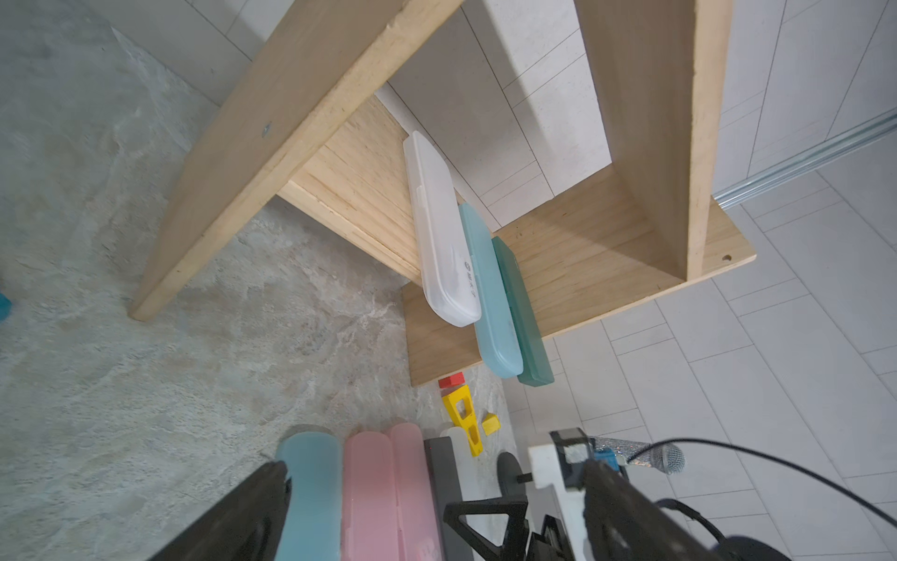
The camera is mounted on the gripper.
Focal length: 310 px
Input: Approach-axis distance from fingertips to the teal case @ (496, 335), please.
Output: Approximately 7.7 inches.
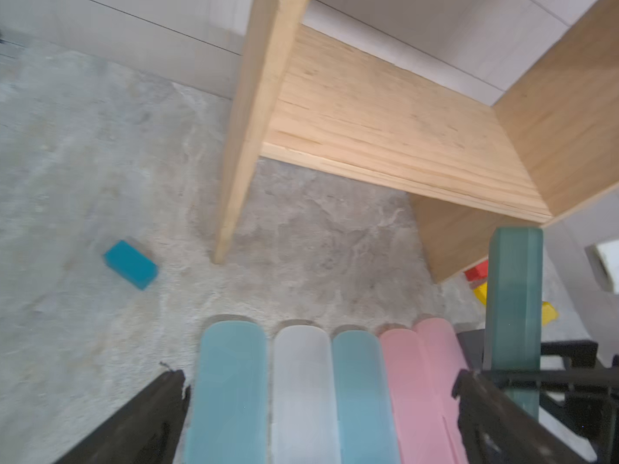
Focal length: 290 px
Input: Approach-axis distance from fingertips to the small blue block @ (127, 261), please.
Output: Approximately 7.9 inches.
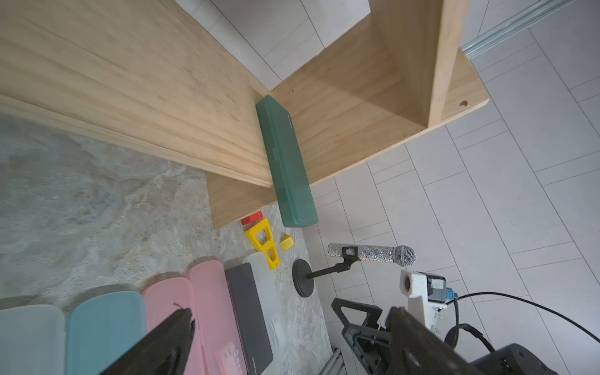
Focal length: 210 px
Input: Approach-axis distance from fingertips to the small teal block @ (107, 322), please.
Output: Approximately 4.1 inches.
